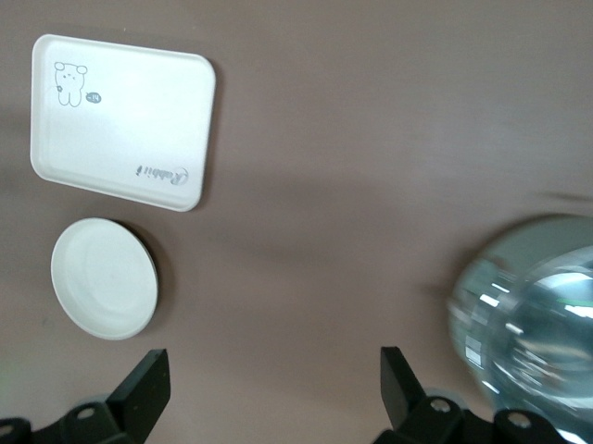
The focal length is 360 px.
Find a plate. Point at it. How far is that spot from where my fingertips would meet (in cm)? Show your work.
Where the fingertips would meet: at (275, 353), depth ≈ 16.4 cm
Plate: at (104, 273), depth ≈ 60.1 cm
Forward = object depth - fingertip depth = 60.1 - 16.4 = 43.7 cm
Right of the fingertips ≈ -31.8 cm
Down from the fingertips ≈ 2.5 cm
Distance = √(forward² + right² + down²) = √(43.7² + (-31.8)² + 2.5²) = 54.1 cm
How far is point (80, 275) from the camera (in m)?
0.609
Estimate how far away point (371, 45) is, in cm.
44.3
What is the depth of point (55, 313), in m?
0.648
